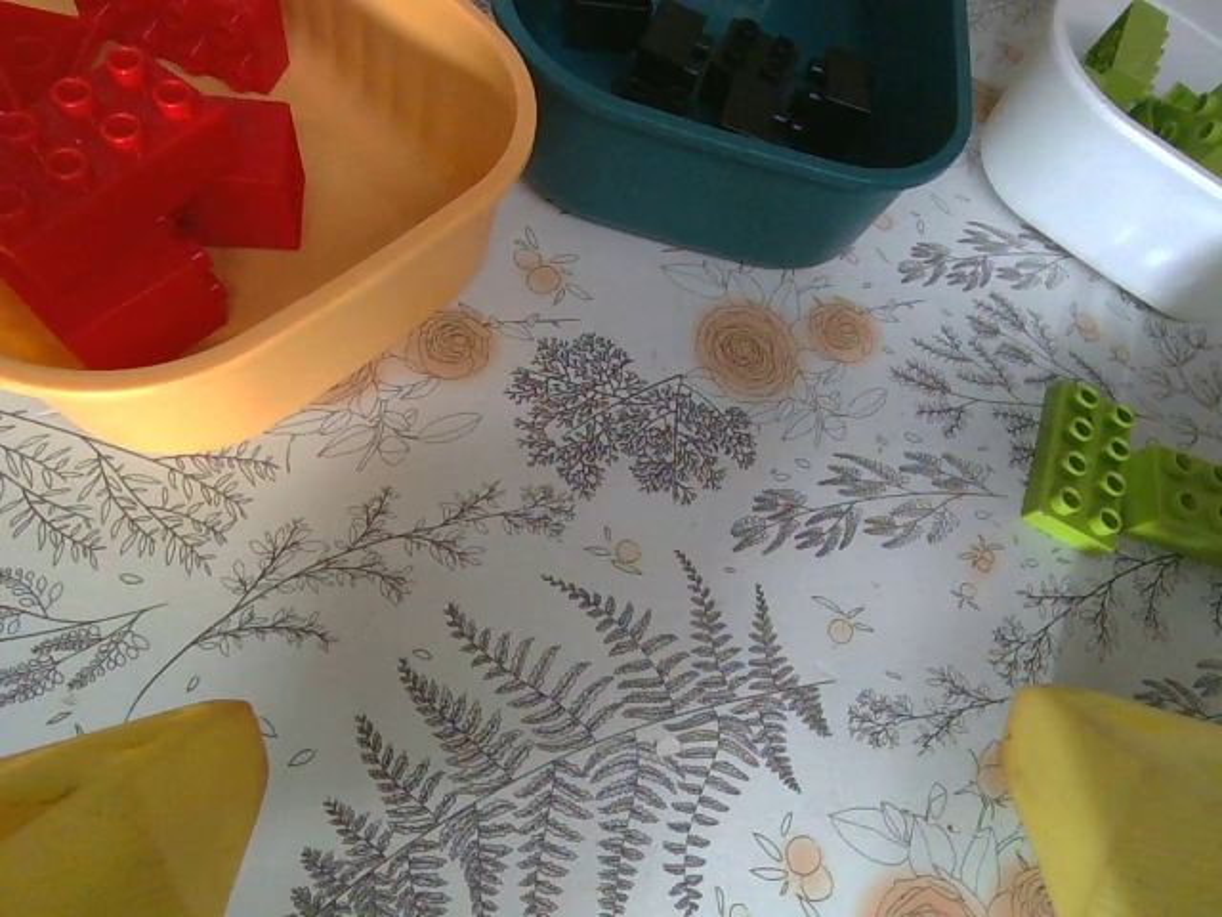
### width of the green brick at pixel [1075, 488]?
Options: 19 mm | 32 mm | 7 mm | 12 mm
32 mm

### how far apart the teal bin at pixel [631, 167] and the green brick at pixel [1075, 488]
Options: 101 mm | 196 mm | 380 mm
196 mm

